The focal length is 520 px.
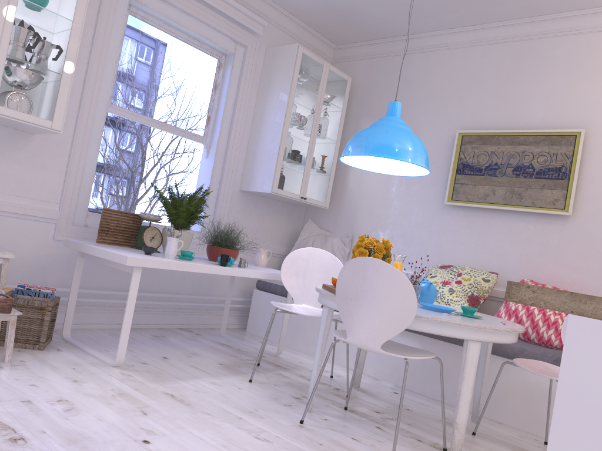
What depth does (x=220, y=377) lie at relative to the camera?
3042mm

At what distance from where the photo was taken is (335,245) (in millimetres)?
4997

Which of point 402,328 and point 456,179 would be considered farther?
point 456,179

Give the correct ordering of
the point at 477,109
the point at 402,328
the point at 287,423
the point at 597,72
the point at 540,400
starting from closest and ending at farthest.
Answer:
the point at 402,328 → the point at 287,423 → the point at 540,400 → the point at 597,72 → the point at 477,109

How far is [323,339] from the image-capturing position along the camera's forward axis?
270 cm

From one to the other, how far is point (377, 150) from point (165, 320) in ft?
7.56

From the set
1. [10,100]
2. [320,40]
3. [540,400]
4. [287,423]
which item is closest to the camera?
[287,423]

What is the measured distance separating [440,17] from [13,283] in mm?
3812

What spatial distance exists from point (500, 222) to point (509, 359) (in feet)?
4.16

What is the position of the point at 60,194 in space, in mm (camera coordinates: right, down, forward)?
(-1608, -206, 3481)

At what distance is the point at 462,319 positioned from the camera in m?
2.52

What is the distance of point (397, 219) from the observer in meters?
4.68

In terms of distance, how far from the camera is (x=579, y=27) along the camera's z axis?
154 inches

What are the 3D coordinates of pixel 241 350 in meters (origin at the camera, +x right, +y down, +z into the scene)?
(-0.44, 0.92, 3.86)

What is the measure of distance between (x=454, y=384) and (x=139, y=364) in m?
1.97

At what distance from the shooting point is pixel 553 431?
3.45 feet

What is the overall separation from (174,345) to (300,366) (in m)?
0.90

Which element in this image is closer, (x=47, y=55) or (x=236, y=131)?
(x=47, y=55)

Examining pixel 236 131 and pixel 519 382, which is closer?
pixel 519 382

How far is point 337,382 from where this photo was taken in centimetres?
342

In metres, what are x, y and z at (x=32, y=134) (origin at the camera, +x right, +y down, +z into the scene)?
(-1.71, -0.58, 3.31)

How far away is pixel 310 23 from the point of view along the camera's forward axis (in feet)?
16.2

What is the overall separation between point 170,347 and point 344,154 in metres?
1.75
